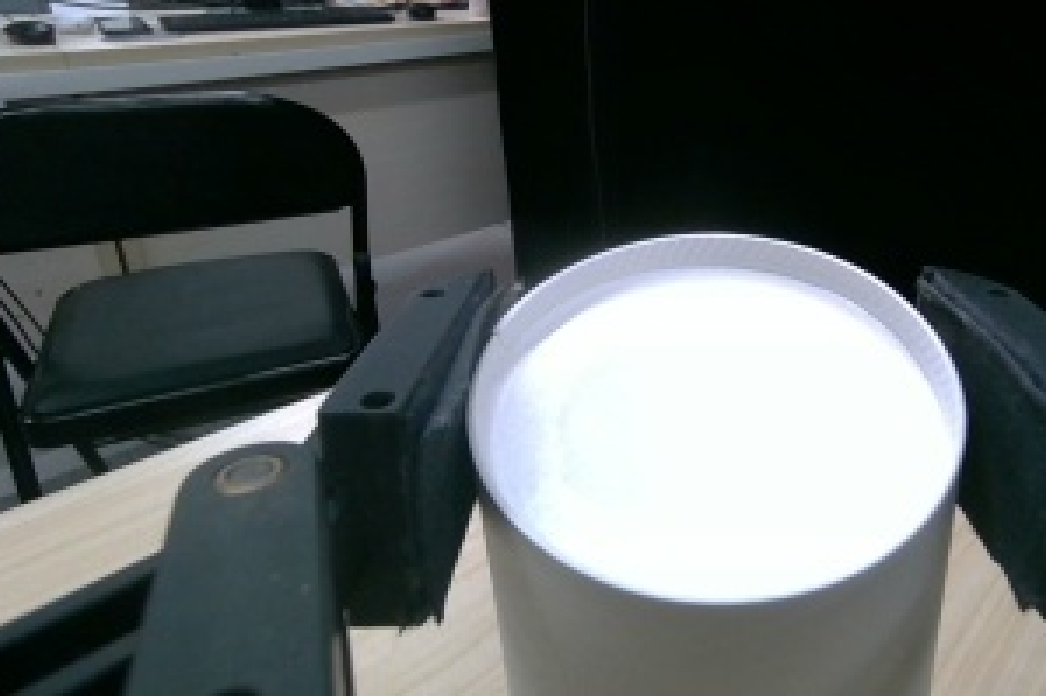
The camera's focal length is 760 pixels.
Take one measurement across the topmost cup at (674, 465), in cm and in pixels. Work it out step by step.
Actual size ~ 5.0 cm
Edge pixels: (477, 465), (956, 465)
Apparent size = 956 - 477 = 479 px
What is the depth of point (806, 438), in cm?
8.4
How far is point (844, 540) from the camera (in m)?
0.073
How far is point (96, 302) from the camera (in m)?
1.103
